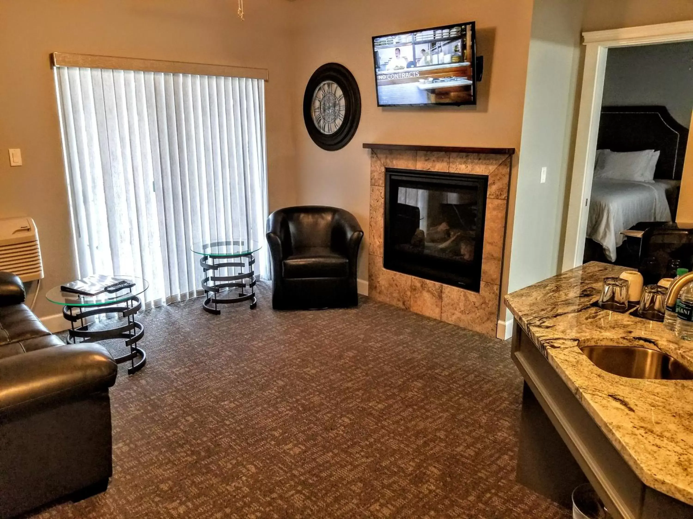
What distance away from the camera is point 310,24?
508 cm

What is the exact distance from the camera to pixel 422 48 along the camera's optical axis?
393cm

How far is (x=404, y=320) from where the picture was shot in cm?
439

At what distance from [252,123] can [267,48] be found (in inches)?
29.6

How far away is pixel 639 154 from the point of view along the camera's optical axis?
6488mm

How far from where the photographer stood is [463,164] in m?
4.03

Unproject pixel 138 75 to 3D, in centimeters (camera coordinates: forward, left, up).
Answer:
(425, 170, 151)

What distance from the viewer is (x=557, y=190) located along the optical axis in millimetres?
4262

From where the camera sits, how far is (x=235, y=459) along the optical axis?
8.38 feet

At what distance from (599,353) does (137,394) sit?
260 centimetres

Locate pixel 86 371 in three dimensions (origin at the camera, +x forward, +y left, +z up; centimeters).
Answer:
(210, 105, -45)

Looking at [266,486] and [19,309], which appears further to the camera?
[19,309]

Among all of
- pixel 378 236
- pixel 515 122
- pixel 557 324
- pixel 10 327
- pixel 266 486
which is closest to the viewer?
pixel 557 324

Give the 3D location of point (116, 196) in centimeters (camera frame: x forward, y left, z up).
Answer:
(430, 190, 52)

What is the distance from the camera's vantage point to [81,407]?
2146mm

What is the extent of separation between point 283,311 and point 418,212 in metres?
1.48

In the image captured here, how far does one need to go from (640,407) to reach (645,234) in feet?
4.92

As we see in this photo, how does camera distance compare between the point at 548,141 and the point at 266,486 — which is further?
the point at 548,141

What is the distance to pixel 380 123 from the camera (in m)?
4.62

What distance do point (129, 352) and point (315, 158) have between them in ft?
8.72

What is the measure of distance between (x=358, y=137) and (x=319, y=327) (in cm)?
184

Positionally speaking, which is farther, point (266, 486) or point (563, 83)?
point (563, 83)

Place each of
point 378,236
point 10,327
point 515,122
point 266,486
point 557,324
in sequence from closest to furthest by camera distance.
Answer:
1. point 557,324
2. point 266,486
3. point 10,327
4. point 515,122
5. point 378,236
